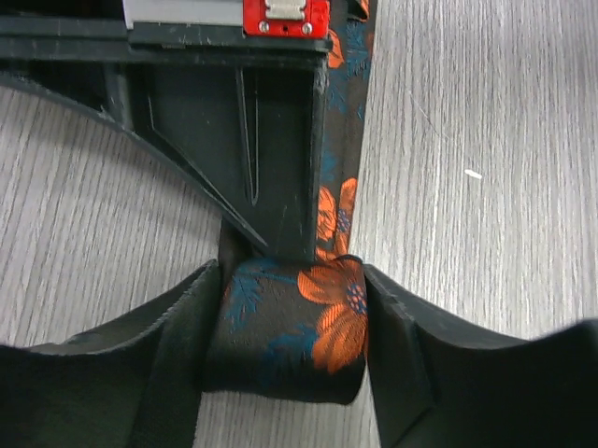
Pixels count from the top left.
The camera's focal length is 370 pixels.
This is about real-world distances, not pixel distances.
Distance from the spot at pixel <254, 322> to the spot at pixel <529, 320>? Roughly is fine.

~5 in

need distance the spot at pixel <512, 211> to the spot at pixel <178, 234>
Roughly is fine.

~6 in

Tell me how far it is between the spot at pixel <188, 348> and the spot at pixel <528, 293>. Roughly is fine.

~6 in

